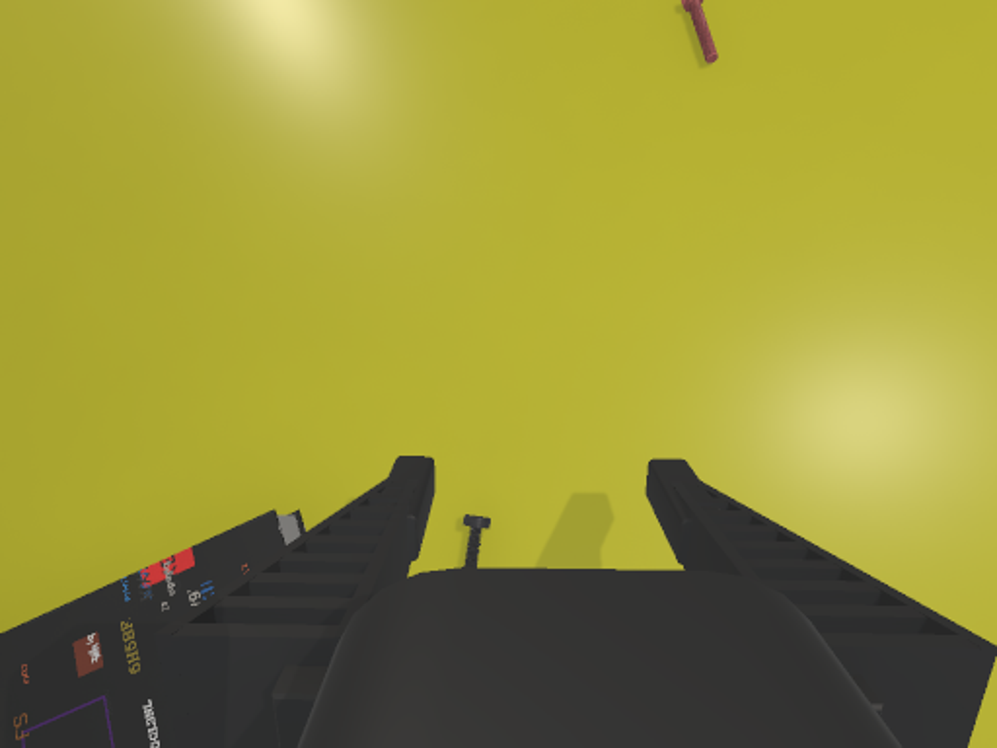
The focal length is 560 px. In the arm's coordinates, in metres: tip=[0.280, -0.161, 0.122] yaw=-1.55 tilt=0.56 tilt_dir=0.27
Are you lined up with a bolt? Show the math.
Bolt: at (474, 536)
Spot straight below the gripper: (550, 485)
Offset right in the picture ≈ -0.026 m
Offset up in the picture ≈ -0.017 m
Picture right, in the arm's axes = (cos(yaw), sin(yaw)) = (cos(-1.55), sin(-1.55)) = (0.021, -1.000)
Picture up, in the arm's axes = (-sin(yaw), cos(yaw)) = (1.000, 0.021)
Move = offset right × picture right + offset up × picture up = -0.026 × (0.021, -1.000) + (-0.017) × (1.000, 0.021) = (-0.018, 0.026) m
Goal = tip + move = (0.280, -0.161) + (-0.018, 0.026) = (0.262, -0.135) m
Distance to move = √((-0.018)² + 0.026²) = 0.032 m
Lined up (within 0.02 m)? 0.032 ≥ 0.02, so no
